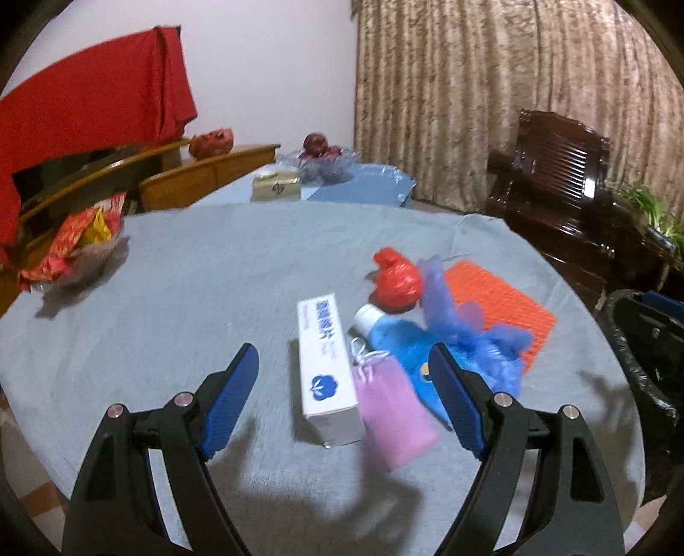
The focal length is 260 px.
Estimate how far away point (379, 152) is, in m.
2.262
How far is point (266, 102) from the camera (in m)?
1.499
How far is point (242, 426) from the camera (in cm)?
17.0
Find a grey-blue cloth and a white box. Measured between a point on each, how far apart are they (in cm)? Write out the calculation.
Grey-blue cloth: at (207, 280), depth ≈ 33.2 cm
White box: at (328, 392), depth ≈ 14.0 cm
Gap across the image ≈ 19.2 cm
Depth gap = 33.2 - 14.0 = 19.2 cm
Distance = √(gap across the image² + depth gap²) = √(19.2² + 19.2²) = 27.2 cm
